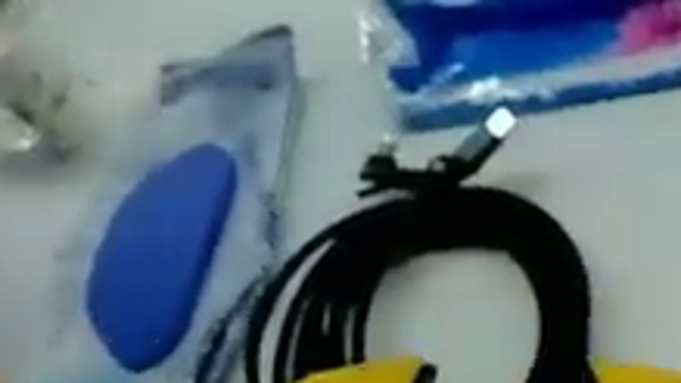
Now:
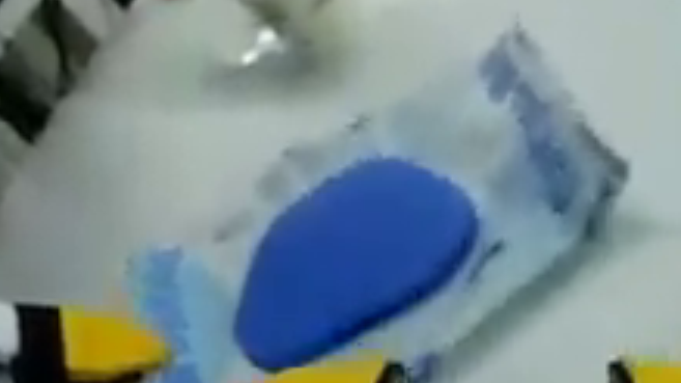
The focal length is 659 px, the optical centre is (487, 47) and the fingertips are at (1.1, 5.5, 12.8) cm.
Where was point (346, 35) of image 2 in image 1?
[88, 126]
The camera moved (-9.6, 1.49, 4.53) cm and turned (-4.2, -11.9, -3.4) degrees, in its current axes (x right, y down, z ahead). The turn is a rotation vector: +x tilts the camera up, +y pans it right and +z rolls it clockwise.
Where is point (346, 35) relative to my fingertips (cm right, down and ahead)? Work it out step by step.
Same point in image 1: (88, 126)
Lens distortion: too large to triangulate
Estimated depth ≈ 35.5 cm
Right of the camera = (x - centre x) · depth / focal length = (346 - 487) · 35.5 / 659 = -7.6 cm
Down from the camera = (y - centre y) · depth / focal length = (35 - 47) · 35.5 / 659 = -0.6 cm
Offset = (right, down, depth) - fingertips = (-7.6, -0.6, 35.5) - (1.1, 5.5, 12.8) = (-8.7, -6.1, 22.7) cm
Between the fingers? no
